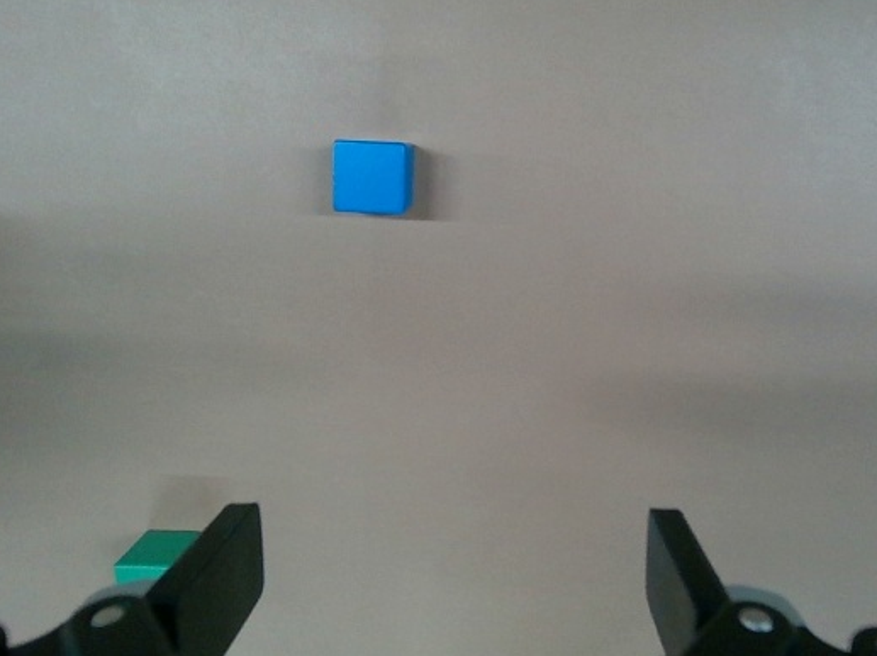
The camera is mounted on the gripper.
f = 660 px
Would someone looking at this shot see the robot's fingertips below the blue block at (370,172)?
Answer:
Yes.
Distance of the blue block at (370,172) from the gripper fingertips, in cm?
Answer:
32.2 centimetres from the fingertips.
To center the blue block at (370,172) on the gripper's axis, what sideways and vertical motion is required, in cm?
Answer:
The gripper should go 7.7 centimetres left and 10.3 centimetres up.
